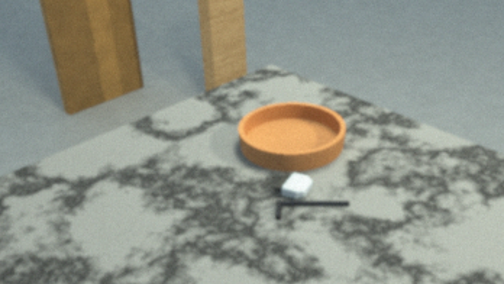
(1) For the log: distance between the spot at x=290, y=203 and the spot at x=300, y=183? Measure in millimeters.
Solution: about 23 mm
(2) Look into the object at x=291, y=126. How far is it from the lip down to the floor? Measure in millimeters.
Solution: about 15 mm
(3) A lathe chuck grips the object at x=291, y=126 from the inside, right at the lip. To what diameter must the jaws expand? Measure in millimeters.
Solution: about 90 mm
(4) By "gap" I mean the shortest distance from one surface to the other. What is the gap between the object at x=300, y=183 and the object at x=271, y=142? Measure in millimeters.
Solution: about 11 mm
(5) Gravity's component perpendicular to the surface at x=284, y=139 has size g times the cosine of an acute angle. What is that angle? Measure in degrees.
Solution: about 0 degrees
